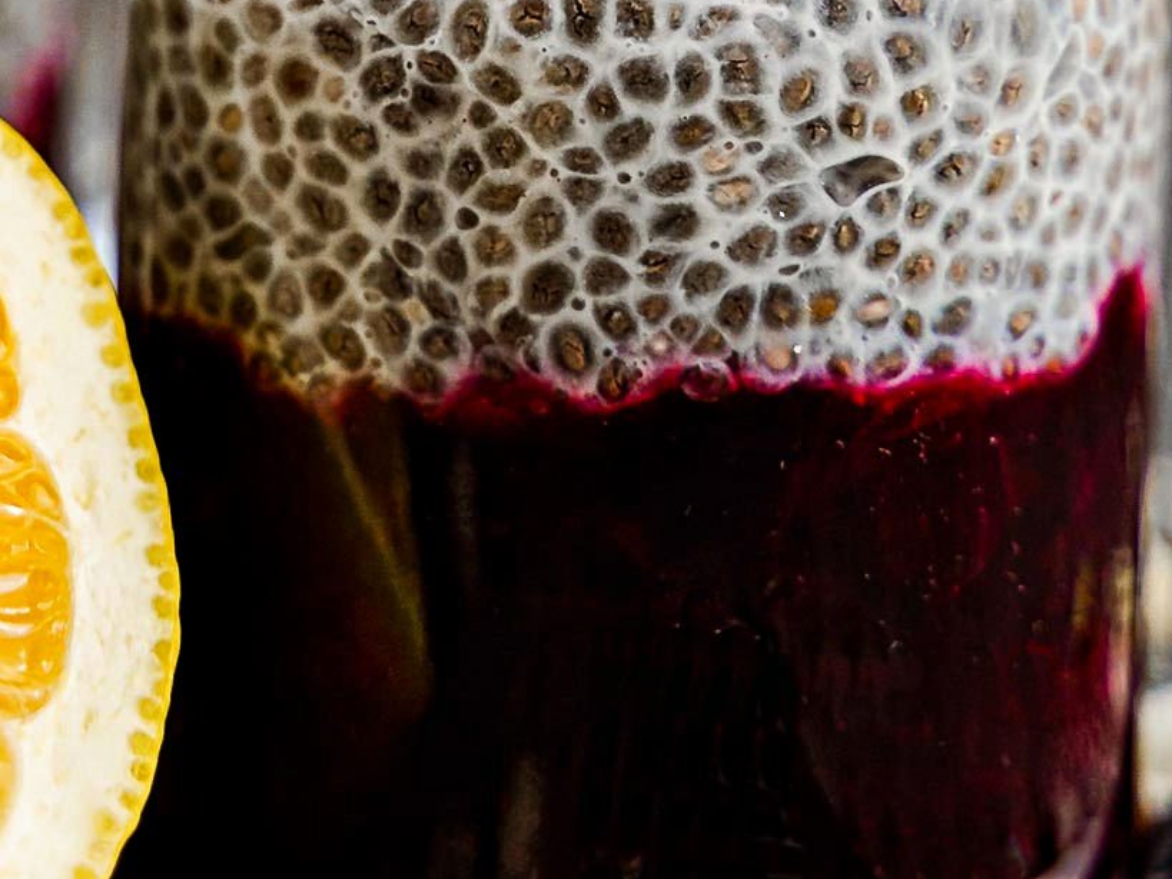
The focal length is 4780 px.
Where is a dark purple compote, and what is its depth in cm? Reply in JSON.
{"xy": [648, 699], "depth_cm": 24.6}
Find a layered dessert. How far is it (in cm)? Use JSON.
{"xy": [648, 129], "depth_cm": 24.1}
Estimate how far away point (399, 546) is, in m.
0.25
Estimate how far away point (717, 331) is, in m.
0.24
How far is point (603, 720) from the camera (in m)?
0.25
